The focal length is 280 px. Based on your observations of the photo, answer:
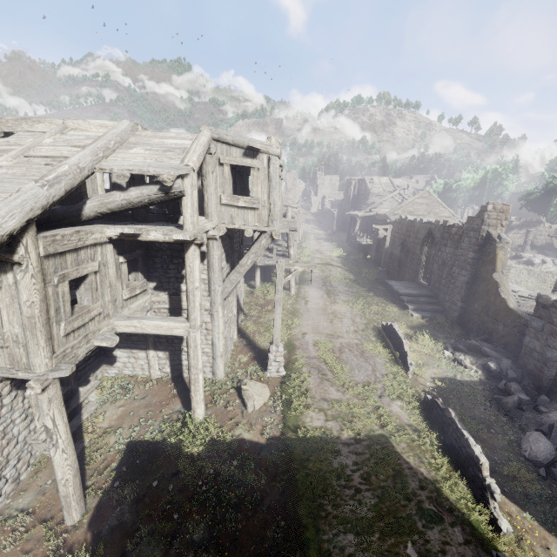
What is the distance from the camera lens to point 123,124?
847cm

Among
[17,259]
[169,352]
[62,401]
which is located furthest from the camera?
[169,352]

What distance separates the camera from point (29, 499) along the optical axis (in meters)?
7.53

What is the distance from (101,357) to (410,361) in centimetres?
1286

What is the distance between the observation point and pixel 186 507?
7.19 metres

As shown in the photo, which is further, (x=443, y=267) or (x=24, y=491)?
(x=443, y=267)

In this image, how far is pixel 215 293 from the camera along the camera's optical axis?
34.0 ft

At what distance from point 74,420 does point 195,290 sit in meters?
6.32

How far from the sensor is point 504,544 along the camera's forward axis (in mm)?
6391

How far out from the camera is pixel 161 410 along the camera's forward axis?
997 centimetres

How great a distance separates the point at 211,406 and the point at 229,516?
3542 millimetres

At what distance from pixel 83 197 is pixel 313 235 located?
43950 millimetres

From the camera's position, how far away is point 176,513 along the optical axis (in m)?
7.13

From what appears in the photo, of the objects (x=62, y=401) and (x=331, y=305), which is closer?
(x=62, y=401)

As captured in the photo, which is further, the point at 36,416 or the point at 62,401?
the point at 36,416

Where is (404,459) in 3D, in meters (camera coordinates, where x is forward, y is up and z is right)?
(8.25, -5.35, 3.73)

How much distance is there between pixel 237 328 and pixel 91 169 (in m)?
9.75

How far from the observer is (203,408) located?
9109mm

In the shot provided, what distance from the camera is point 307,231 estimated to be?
56.5 metres

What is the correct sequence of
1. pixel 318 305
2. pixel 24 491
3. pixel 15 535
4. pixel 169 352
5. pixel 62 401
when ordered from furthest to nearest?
pixel 318 305
pixel 169 352
pixel 24 491
pixel 15 535
pixel 62 401

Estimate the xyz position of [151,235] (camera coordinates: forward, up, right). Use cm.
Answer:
(763, 118, -347)

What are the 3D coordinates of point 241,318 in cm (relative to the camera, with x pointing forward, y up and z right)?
(1575, -224, -209)

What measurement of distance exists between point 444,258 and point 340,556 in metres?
17.0
